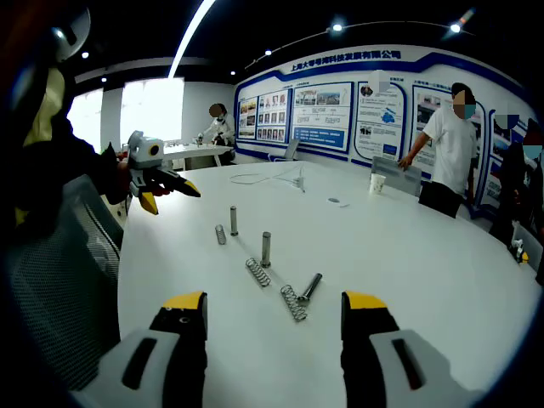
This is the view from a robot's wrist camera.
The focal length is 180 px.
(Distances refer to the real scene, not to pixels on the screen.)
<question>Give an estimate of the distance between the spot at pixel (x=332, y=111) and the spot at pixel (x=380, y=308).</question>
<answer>about 2.67 m</answer>
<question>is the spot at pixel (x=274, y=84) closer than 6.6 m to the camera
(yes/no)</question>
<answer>yes</answer>
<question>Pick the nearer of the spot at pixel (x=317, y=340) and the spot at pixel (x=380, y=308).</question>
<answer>the spot at pixel (x=380, y=308)</answer>
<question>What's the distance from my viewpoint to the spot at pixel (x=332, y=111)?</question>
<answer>about 2.18 m</answer>
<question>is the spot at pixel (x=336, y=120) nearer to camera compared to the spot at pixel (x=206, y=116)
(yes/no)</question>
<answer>yes</answer>
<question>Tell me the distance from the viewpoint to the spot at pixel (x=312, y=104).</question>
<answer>about 2.42 m</answer>
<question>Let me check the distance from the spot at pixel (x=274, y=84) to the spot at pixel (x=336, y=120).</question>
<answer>about 1.69 m</answer>
